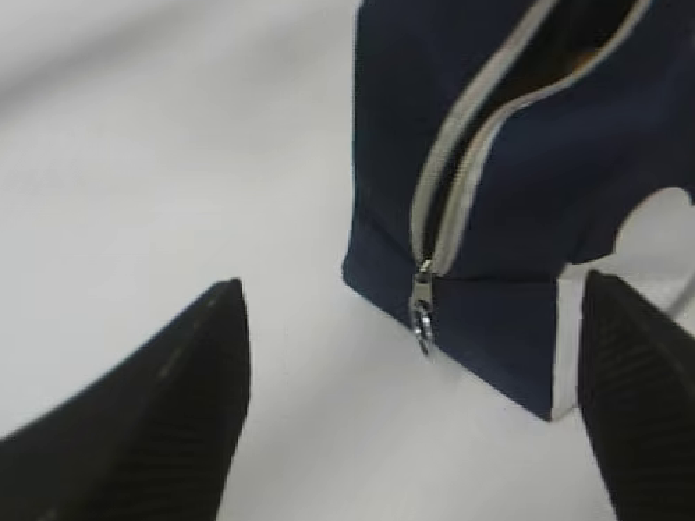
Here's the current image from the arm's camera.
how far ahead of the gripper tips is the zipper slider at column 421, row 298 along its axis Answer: 15.5 centimeters
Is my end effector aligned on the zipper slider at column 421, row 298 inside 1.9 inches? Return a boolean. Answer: false
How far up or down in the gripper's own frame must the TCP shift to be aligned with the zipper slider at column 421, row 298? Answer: down by 10.0 centimeters
